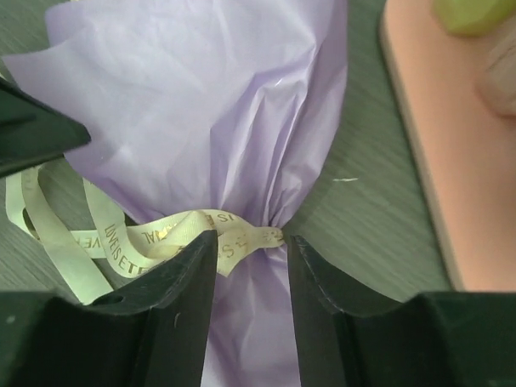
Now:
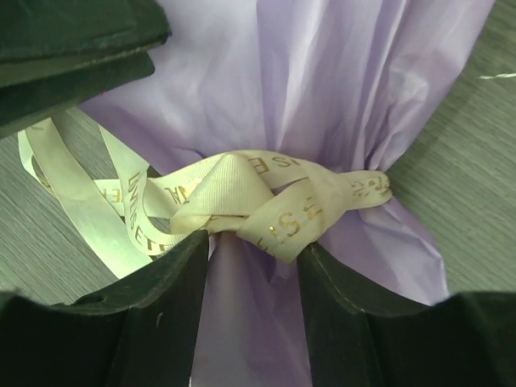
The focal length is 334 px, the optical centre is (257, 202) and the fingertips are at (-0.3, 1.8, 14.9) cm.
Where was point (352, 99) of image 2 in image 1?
[262, 186]
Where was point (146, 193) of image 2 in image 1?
[128, 235]
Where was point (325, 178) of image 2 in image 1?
[248, 226]
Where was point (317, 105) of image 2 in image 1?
[242, 187]
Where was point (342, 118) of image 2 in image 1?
[256, 196]
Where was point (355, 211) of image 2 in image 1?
[263, 249]
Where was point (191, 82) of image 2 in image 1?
[162, 168]
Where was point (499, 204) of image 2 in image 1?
[347, 252]
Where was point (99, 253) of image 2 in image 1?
[73, 286]
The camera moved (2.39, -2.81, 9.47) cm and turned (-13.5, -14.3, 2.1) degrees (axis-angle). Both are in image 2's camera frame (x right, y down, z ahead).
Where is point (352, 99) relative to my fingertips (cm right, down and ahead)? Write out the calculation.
Same point in image 1: (262, 186)
Lens distortion: small
Corrected for the turn = (262, 186) rotated by (13.5, 14.3, -2.1) degrees = (348, 100)
Parallax in x = 348 - 352 = -4 px, too small to triangulate
Estimated depth: about 14.1 cm
Right of the camera = (x - centre x) * depth / focal length = (352 - 257) * 14.1 / 334 = 4.0 cm
Down from the camera = (y - centre y) * depth / focal length = (99 - 202) * 14.1 / 334 = -4.3 cm
Offset = (right, down, depth) - fingertips = (4.0, -4.3, 14.1) - (-0.3, 1.8, 14.9) = (4.3, -6.1, -0.8) cm
If I closed now, would that point be between the fingertips? no
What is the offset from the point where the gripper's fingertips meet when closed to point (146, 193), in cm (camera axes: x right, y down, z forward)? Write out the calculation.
Same point in image 1: (128, 235)
Lens distortion: small
Corrected for the turn = (128, 235) rotated by (13.5, 14.3, -2.1) degrees = (217, 159)
Parallax in x = 217 - 146 = 71 px
Pixels from centre = 217 - 257 = -40 px
Depth = (focal length * move right - pixels from centre * move ahead) / parallax = (334 * 2.39 - (-40) * 9.47) / 71 = (798.26 - (-378.8)) / 71 = 1177.06 / 71 = 16.6 cm
Right of the camera = (x - centre x) * depth / focal length = (146 - 257) * 16.6 / 334 = -5.5 cm
Down from the camera = (y - centre y) * depth / focal length = (193 - 202) * 16.6 / 334 = -0.4 cm
Offset = (right, down, depth) - fingertips = (-5.5, -0.4, 16.6) - (-0.3, 1.8, 14.9) = (-5.2, -2.2, 1.7) cm
If I closed now, would that point be between the fingertips? no
